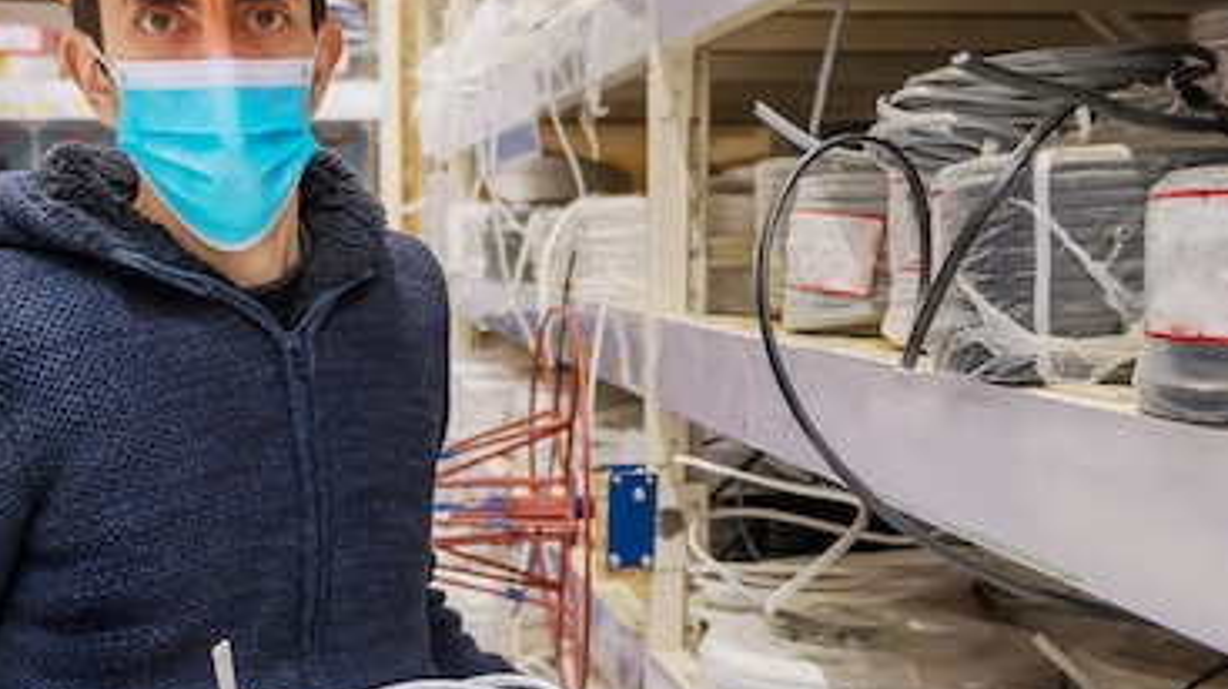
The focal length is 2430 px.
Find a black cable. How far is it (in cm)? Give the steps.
Pixel: (794, 396)
Opposite edges: (801, 158), (995, 590)
Apparent size = √((995 − 801)² + (590 − 158)²) = 474 px
Physical size ≈ 33.0 cm
Distance = focal length × physical size / apparent size = 2430 × 33.0 / 474 = 169.2 cm
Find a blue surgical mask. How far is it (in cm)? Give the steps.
Pixel: (219, 142)
Opposite edges: (115, 65), (292, 195)
Apparent size = √((292 − 115)² + (195 − 65)²) = 220 px
Physical size ≈ 15.3 cm
Distance = focal length × physical size / apparent size = 2430 × 15.3 / 220 = 169.0 cm
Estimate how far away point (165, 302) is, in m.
1.693
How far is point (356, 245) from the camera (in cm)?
181.3
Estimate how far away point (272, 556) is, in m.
1.716
